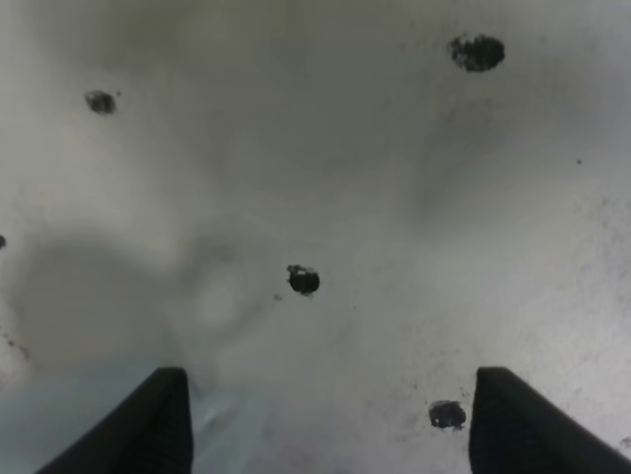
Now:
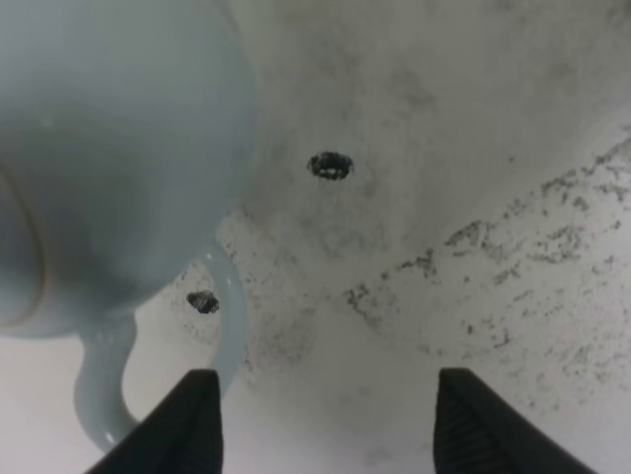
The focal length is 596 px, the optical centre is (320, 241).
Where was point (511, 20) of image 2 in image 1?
[406, 448]
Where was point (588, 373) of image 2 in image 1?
out of view
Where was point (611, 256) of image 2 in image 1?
out of view
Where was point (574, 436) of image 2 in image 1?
out of view
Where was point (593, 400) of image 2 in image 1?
out of view
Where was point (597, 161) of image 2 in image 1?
out of view
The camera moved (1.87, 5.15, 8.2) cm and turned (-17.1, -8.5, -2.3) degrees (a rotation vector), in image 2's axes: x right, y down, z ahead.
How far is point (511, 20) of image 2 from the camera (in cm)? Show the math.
In image 1: (406, 448)
Lens distortion: small
Corrected for the turn = (406, 448) rotated by (17.1, 8.5, 2.3) degrees = (487, 270)
Shift in y = 270 - 20 = 250 px
Pixels from centre = 270 - 241 = 29 px
Depth = (focal length * move down - pixels from centre * move ahead) / shift = (596 * 5.15 - 29 * 8.2) / 250 = (3069.4 - 237.8) / 250 = 2831.6 / 250 = 11.3 cm
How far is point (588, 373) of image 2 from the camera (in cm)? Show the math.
In image 1: out of view, so can't triangulate
Estimated depth ≈ 15.2 cm
